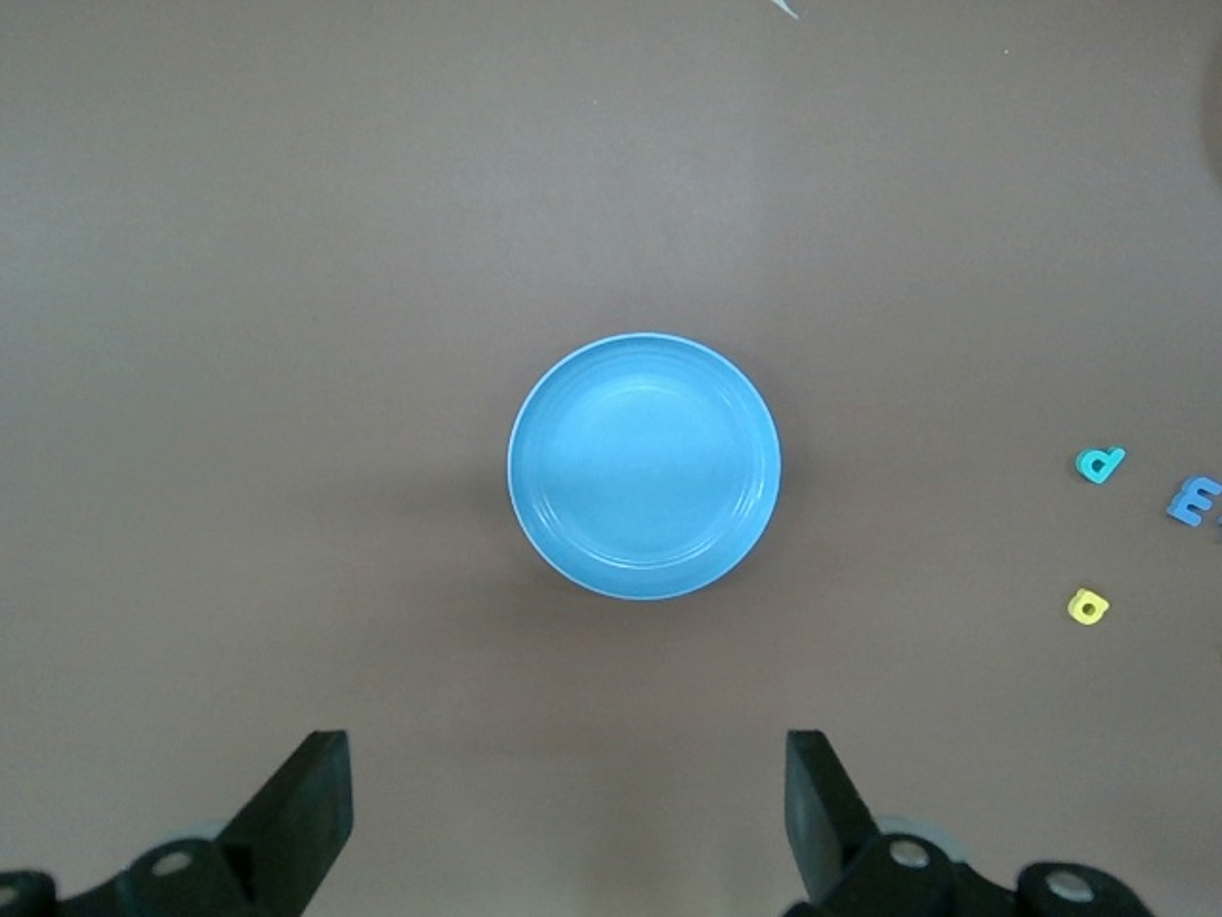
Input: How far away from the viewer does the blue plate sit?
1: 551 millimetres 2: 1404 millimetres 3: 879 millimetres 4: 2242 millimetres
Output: 1
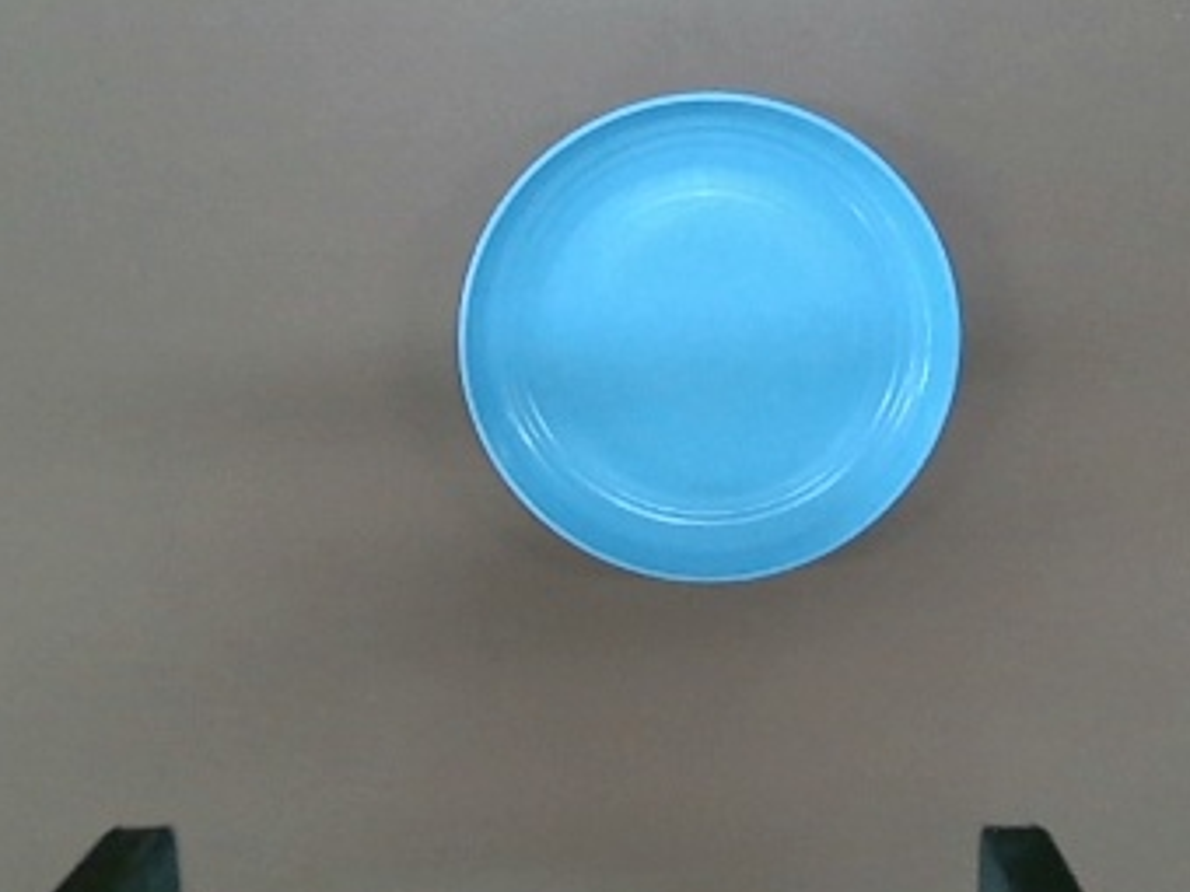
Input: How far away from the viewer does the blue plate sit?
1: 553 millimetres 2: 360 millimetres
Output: 1
